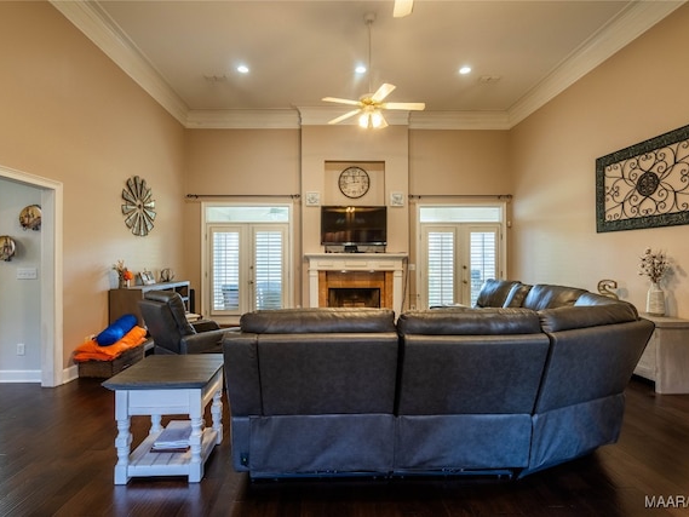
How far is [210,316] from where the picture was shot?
6.38 metres

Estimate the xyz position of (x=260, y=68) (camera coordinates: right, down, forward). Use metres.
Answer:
(-1.19, -2.68, 4.82)

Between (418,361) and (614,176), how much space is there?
3.97 m

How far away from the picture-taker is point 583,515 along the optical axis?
5.69ft

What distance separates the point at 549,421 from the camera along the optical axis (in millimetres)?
1968

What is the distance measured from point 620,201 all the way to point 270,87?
16.3 feet

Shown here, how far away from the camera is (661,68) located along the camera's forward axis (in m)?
3.55

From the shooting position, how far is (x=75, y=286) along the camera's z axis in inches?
140

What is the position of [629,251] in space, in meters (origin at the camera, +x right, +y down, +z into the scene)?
(3.19, -0.08, 3.96)

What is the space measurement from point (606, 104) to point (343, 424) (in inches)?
193

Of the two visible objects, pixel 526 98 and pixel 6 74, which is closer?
pixel 6 74

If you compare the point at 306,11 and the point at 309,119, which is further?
the point at 309,119

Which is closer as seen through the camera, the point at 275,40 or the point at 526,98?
the point at 275,40

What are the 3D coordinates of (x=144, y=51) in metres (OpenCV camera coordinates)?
(-2.59, -2.68, 4.37)

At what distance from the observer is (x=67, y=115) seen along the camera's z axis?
11.2 feet

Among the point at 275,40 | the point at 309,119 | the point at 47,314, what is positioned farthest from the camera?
the point at 309,119

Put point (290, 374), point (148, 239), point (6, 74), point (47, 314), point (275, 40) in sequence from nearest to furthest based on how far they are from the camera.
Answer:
point (290, 374) → point (6, 74) → point (47, 314) → point (275, 40) → point (148, 239)

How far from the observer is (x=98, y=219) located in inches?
154

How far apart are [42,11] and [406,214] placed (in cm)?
528

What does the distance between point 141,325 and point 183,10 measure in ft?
11.8

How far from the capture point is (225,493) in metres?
1.85

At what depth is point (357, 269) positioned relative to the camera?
6.08 meters

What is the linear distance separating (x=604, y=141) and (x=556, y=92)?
136 centimetres
